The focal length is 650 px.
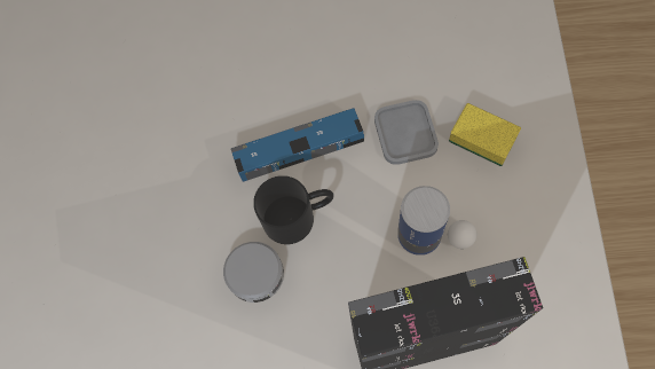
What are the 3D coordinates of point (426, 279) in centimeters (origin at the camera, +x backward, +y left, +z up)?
(-95.0, -14.6, -14.0)

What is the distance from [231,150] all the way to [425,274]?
349 millimetres

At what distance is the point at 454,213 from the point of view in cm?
98.4

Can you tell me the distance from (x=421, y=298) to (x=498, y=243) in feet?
1.103

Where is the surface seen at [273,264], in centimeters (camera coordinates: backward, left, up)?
(-93.7, 7.9, -11.5)

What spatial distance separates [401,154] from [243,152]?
24.6cm

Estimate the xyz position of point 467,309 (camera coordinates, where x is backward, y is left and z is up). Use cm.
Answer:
(-66.0, -14.4, -12.9)

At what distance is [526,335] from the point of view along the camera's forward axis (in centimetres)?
91.0

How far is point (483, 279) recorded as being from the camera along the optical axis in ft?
2.202

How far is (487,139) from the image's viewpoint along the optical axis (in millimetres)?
990

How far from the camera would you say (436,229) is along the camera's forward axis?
2.801ft

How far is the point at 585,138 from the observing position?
6.554 feet

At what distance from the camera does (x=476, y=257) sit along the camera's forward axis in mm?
957

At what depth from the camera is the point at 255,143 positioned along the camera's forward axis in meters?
1.007

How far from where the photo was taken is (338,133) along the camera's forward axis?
3.298ft
